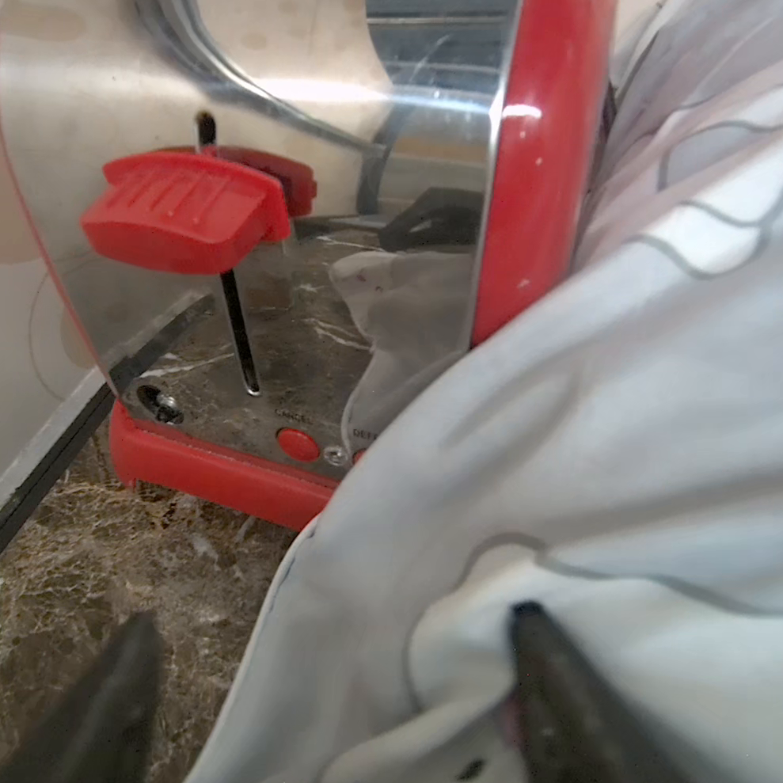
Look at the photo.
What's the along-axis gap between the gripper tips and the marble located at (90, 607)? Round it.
about 8 centimetres
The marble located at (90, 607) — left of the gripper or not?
yes
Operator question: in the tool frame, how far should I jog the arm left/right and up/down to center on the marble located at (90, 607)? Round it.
left 10 centimetres / down 10 centimetres
